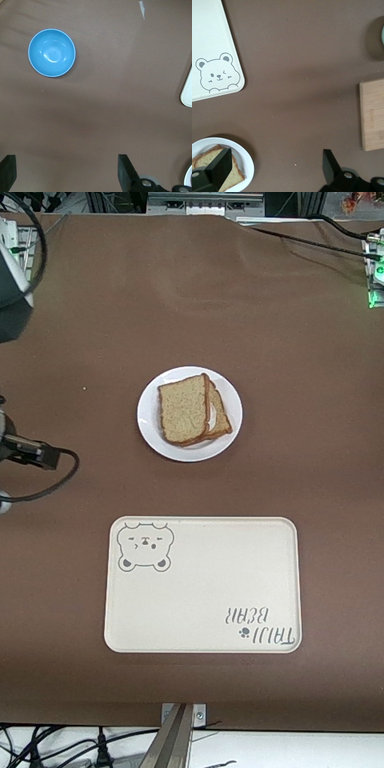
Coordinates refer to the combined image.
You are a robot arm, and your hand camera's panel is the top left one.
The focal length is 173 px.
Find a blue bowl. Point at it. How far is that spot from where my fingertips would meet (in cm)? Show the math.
Where the fingertips would meet: pixel (67, 158), depth ≈ 16.4 cm
Blue bowl: pixel (51, 52), depth ≈ 53.0 cm
Ahead = object depth − fingertip depth = 53.0 − 16.4 = 36.6 cm
Right of the fingertips ≈ -7.2 cm
Down from the fingertips ≈ -18.5 cm
Distance = √(ahead² + right² + down²) = √(36.6² + (-7.2)² + (-18.5)²) = 41.6 cm
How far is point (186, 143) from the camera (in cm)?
60.5
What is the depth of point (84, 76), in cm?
55.8
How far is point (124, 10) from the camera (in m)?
0.521
